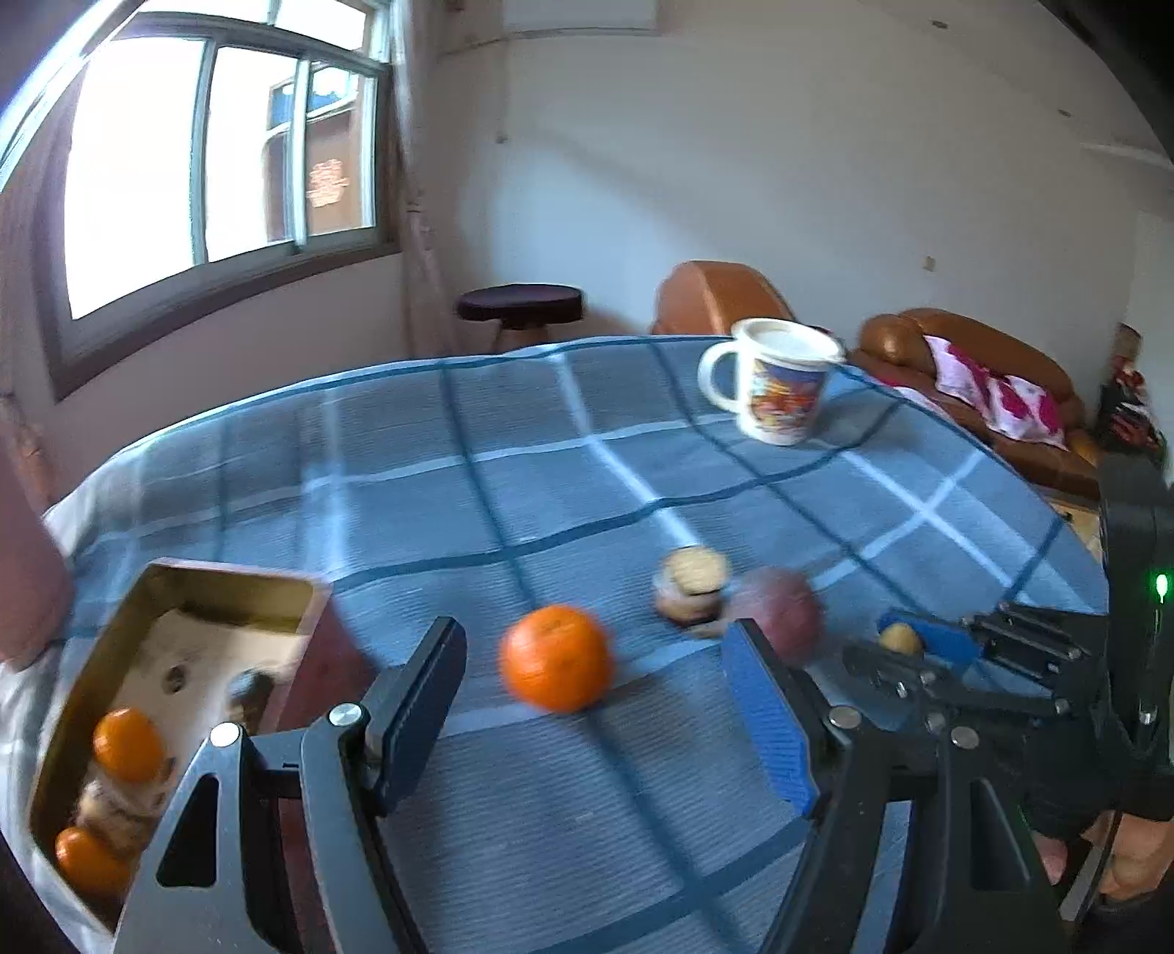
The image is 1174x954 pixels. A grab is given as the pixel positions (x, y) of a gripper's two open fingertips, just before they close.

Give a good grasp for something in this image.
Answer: [[484, 673], [633, 670]]

